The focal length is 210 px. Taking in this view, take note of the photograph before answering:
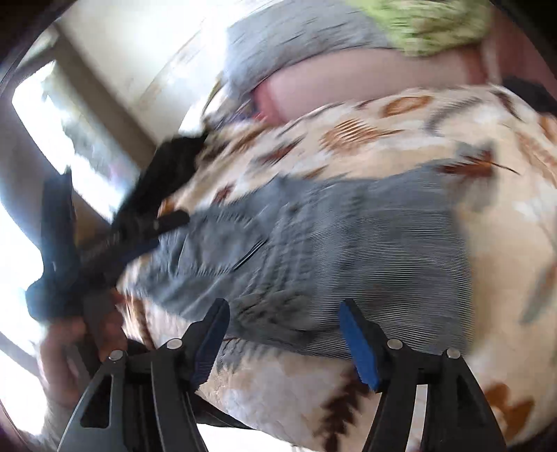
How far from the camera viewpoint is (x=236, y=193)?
0.41 metres

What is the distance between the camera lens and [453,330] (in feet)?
0.34

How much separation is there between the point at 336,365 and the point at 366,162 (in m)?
0.26

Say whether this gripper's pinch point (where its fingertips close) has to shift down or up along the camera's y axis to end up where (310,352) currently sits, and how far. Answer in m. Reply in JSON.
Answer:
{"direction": "down", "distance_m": 0.045}

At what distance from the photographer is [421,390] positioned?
0.10 metres

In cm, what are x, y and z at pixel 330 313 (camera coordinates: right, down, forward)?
(3.7, 5.3, 15.5)

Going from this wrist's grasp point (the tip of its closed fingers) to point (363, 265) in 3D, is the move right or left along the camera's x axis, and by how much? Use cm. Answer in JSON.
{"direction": "right", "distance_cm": 6.7}

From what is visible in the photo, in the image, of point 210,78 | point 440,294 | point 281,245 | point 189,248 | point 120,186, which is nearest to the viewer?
point 440,294

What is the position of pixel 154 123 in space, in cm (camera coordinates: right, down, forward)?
(-82.6, -78.9, 103.6)

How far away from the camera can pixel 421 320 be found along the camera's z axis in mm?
122

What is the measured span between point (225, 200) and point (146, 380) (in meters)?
0.38

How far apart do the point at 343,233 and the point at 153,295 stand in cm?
26.0

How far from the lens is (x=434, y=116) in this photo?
0.853 ft

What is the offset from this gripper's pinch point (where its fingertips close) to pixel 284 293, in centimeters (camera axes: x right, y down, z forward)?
(0.2, 0.7, 6.2)

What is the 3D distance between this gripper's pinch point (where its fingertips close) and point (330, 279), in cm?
6.3

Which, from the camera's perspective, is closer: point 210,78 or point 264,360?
point 264,360

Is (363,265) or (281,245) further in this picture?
(281,245)

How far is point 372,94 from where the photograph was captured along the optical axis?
454mm

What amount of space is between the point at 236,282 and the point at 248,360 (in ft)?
0.28

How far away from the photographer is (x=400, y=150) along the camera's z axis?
0.25m

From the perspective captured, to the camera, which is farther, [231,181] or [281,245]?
[231,181]

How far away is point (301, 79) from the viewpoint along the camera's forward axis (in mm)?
505

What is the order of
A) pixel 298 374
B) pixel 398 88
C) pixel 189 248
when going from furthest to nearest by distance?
pixel 398 88, pixel 189 248, pixel 298 374

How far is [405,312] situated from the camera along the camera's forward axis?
0.13 m

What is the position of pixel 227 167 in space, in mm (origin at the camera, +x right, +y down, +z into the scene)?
(-146, -207, 532)

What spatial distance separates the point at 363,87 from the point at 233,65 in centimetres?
42.5

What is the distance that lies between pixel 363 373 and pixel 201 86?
125.6 centimetres
